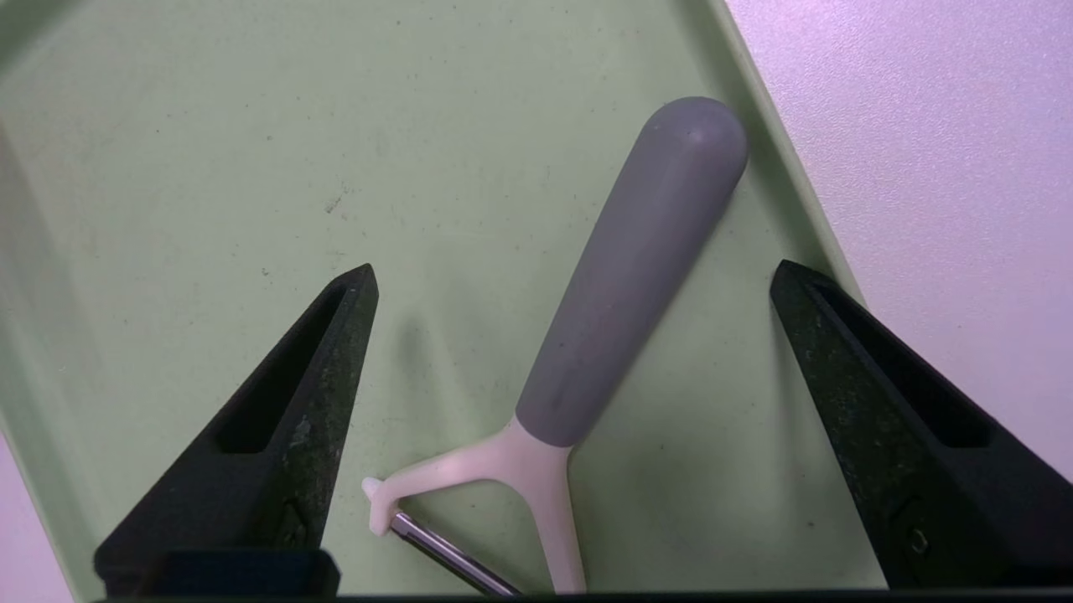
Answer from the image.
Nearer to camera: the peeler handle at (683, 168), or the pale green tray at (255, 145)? peeler handle
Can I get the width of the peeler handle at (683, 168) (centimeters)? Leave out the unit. 2.3
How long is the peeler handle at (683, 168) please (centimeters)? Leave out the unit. 8.9
